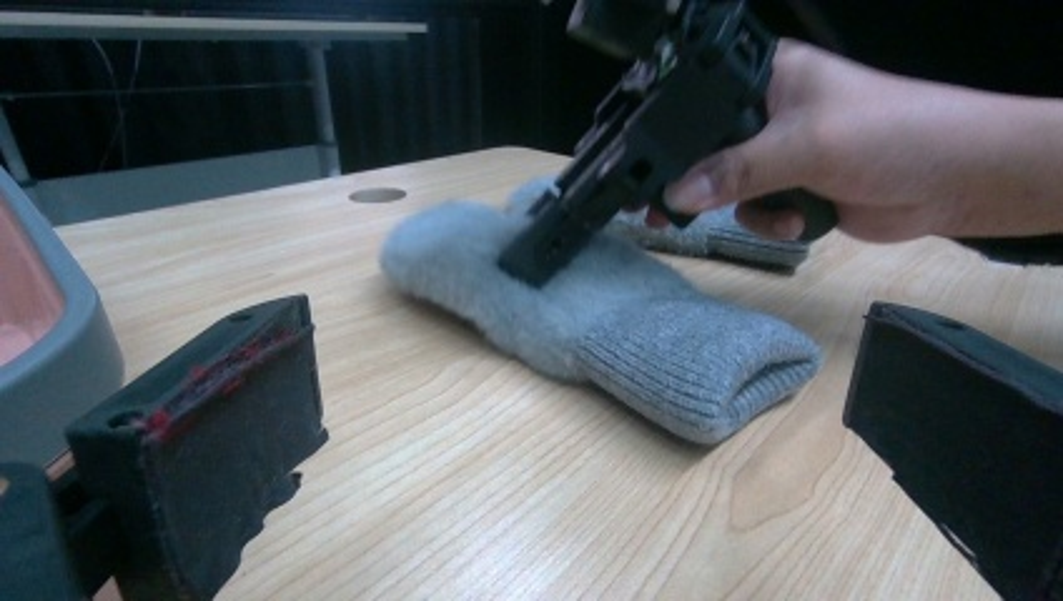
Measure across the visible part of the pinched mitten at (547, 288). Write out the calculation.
True span ≈ 19.7 cm
Edge pixels: (410, 220), (773, 402)
Span in the image = sqrt((773 - 410)^2 + (402 - 220)^2) = 406 px
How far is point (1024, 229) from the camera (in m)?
0.213
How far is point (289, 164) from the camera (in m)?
1.708
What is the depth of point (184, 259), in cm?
34.7
